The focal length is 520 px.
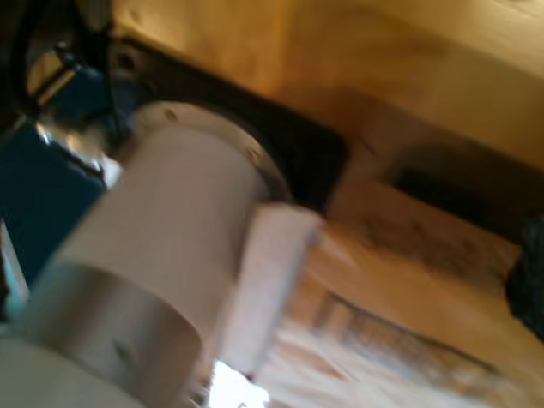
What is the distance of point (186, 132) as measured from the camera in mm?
301

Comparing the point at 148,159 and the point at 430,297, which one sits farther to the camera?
the point at 148,159

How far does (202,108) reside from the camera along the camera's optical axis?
299 millimetres

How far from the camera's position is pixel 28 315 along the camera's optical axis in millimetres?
225

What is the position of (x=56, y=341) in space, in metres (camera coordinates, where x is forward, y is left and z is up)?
(0.216, 0.089, -0.057)

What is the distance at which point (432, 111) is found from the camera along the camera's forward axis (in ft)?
0.840

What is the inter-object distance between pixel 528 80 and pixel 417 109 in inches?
1.96

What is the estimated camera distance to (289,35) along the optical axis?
0.257 meters

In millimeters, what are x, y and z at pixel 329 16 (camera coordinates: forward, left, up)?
(242, -26, 86)

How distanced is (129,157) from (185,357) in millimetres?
119

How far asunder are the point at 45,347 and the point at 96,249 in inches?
1.99

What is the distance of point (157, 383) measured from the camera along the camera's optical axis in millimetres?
233

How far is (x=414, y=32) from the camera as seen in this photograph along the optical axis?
0.761 feet

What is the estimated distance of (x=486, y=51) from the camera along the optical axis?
0.226 metres

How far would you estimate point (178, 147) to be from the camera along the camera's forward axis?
293 mm

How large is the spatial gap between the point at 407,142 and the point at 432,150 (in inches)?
0.53

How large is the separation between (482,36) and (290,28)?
0.087 meters

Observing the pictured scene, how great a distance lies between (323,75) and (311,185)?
0.252 ft

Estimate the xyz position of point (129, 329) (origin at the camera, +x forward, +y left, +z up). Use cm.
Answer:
(22.9, 6.2, -5.5)
